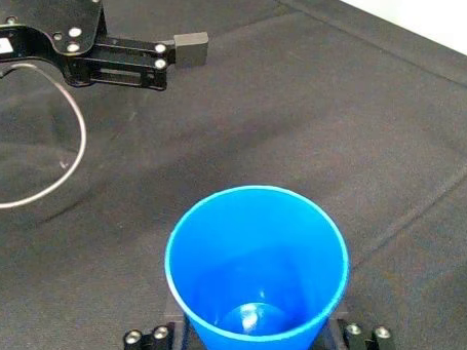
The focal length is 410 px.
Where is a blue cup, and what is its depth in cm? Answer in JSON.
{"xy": [257, 261], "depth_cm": 18.5}
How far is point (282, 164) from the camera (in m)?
0.29
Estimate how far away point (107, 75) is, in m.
0.21
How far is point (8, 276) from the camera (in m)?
0.23
